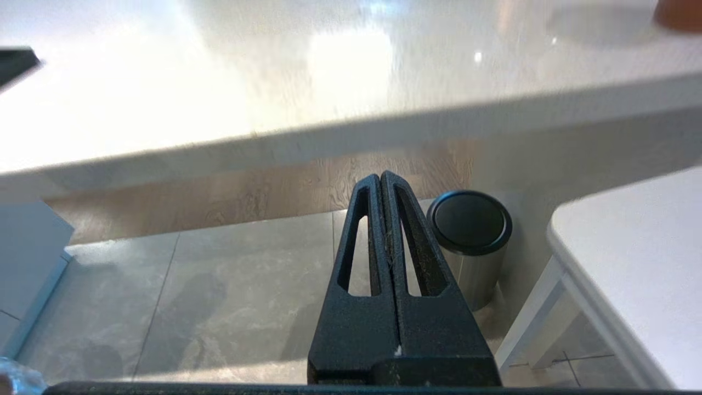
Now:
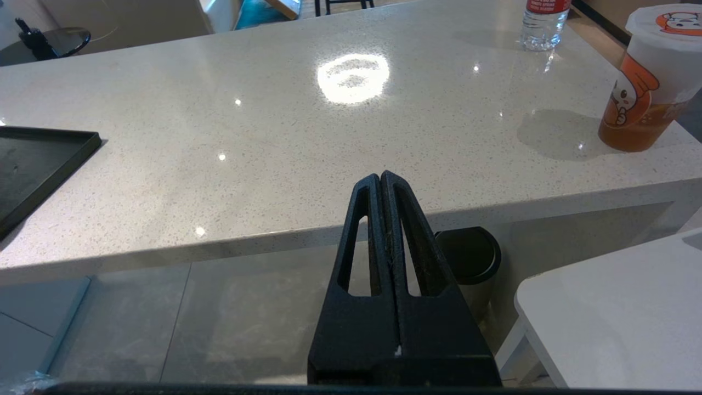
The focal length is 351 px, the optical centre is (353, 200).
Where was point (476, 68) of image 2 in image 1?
out of view
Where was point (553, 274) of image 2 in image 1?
[597, 199]
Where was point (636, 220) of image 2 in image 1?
[696, 142]
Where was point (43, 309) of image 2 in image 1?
[8, 290]
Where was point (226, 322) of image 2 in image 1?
[210, 305]
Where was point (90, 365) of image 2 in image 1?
[62, 351]
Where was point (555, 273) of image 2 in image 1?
[599, 198]
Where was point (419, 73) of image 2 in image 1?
out of view
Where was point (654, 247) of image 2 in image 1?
out of view
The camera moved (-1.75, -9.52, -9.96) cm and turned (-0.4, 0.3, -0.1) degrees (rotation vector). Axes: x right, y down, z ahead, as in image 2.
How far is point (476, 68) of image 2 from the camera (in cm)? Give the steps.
Same point in image 1: out of view, so can't triangulate
Estimated depth ≈ 56.6 cm
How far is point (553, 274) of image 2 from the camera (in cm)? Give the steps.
Same point in image 1: (597, 199)
Lens distortion: small
With the camera's turn undone = (597, 199) rotated by (0.4, -0.3, 0.1) degrees = (594, 197)
Parallax in y = 197 − 274 = -77 px
Pixels from centre = 197 − 200 = -3 px
Depth = (focal length × move down − pixels from centre × move ahead) ÷ parallax = (351 × (-9.52) − (-3) × (-9.96)) ÷ (-77) = (-3341.52 − 29.88) ÷ (-77) = -3371.4 ÷ (-77) = 43.8 cm
